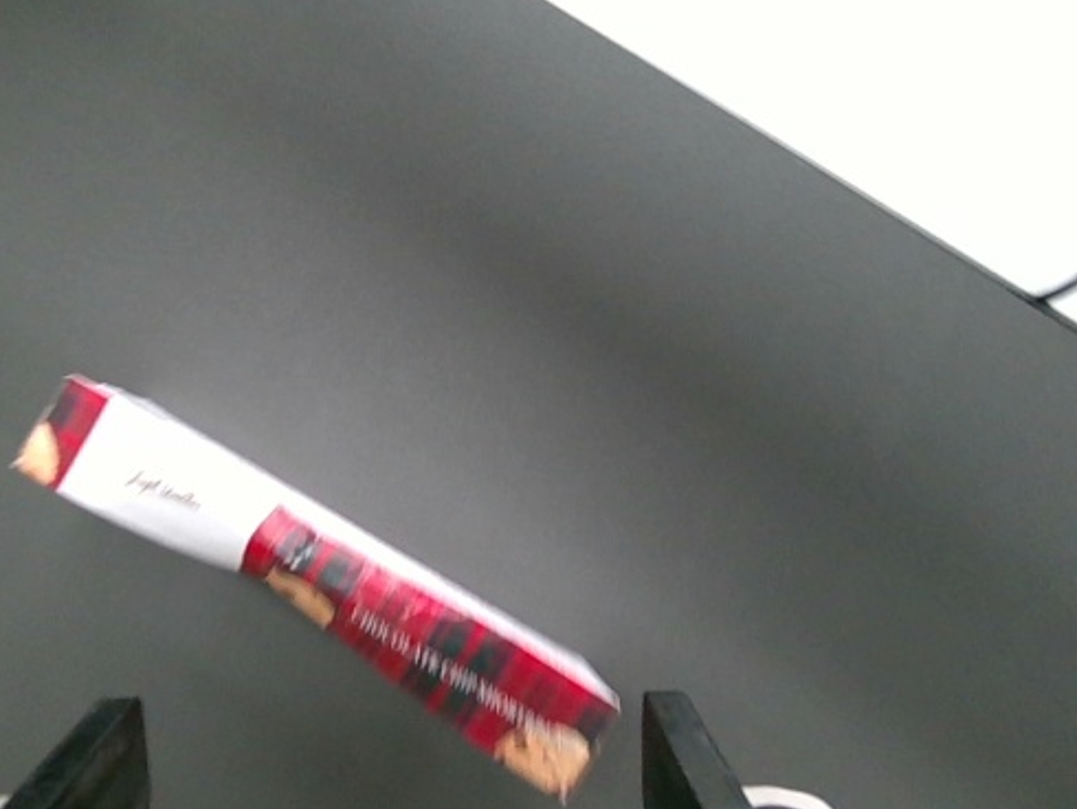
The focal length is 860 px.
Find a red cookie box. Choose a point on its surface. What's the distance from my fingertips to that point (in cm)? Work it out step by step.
Where the fingertips would meet: at (386, 698), depth ≈ 16.3 cm
Red cookie box: at (319, 583), depth ≈ 32.2 cm
Forward = object depth - fingertip depth = 32.2 - 16.3 = 15.9 cm
Right of the fingertips ≈ -3.7 cm
Down from the fingertips ≈ 0.8 cm
Straight-line distance = √(forward² + right² + down²) = √(15.9² + (-3.7)² + 0.8²) = 16.3 cm
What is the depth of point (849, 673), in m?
0.400
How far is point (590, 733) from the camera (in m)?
0.319
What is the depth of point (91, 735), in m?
0.132
